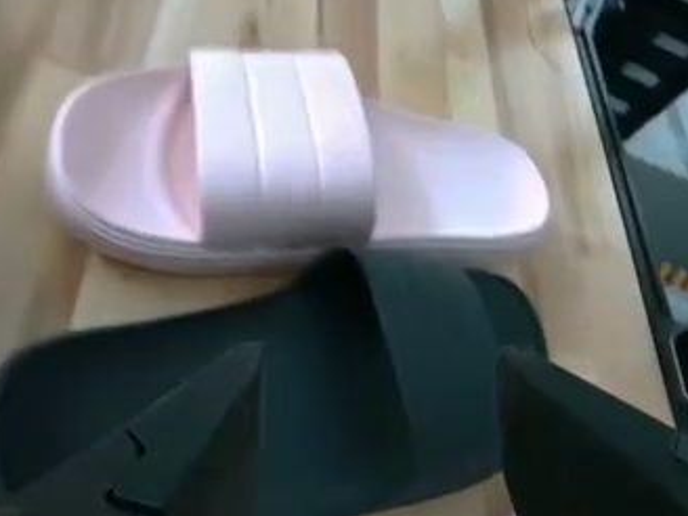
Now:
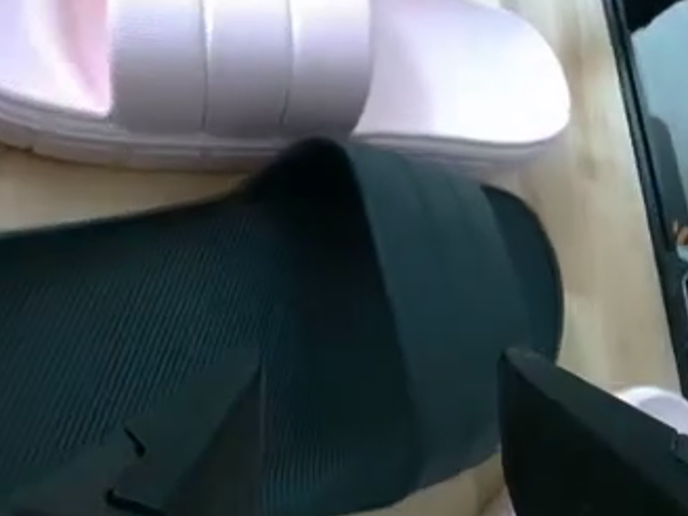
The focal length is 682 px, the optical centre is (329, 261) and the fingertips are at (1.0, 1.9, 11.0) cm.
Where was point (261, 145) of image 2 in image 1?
[301, 254]
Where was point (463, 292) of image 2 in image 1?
[450, 349]
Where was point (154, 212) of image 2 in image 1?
[230, 305]
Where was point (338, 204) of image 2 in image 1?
[356, 292]
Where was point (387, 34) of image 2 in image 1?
[396, 163]
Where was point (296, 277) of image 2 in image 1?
[331, 345]
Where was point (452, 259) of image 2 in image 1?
[441, 326]
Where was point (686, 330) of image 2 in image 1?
[677, 383]
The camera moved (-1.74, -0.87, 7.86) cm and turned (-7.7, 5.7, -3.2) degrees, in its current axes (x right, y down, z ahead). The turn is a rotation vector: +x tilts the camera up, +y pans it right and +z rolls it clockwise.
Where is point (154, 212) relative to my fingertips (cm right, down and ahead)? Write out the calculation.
Match in image 1: (230, 305)
Lens distortion: small
Corrected for the turn = (230, 305) rotated by (7.7, -5.7, 3.2) degrees = (160, 205)
Disparity in y = 205 - 212 = -7 px, too small to triangulate
Depth ≈ 18.1 cm
Right of the camera = (x - centre x) · depth / focal length = (154 - 329) · 18.1 / 682 = -4.6 cm
Down from the camera = (y - centre y) · depth / focal length = (212 - 261) · 18.1 / 682 = -1.3 cm
Offset = (right, down, depth) - fingertips = (-4.6, -1.3, 18.1) - (1.0, 1.9, 11.0) = (-5.6, -3.2, 7.1) cm
Is that point where the fingertips would close? no
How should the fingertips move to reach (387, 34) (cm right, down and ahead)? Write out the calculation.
Match in image 1: (396, 163)
Lens distortion: small
Corrected for the turn = (396, 163) rotated by (7.7, -5.7, 3.2) degrees = (337, 70)
Disparity in x = 337 - 387 = -50 px
Pixels from centre = 337 - 329 = 8 px
Depth = (focal length · move right - pixels from centre · move ahead) / disparity = (682 · (-1.74) - 8 · 7.86) / (-50) = (-1186.68 - 62.88) / (-50) = -1249.56 / (-50) = 25.0 cm
Right of the camera = (x - centre x) · depth / focal length = (387 - 329) · 25.0 / 682 = 2.1 cm
Down from the camera = (y - centre y) · depth / focal length = (34 - 261) · 25.0 / 682 = -8.3 cm
Offset = (right, down, depth) - fingertips = (2.1, -8.3, 25.0) - (1.0, 1.9, 11.0) = (1.1, -10.2, 14.0) cm
Is that point where the fingertips would close? no
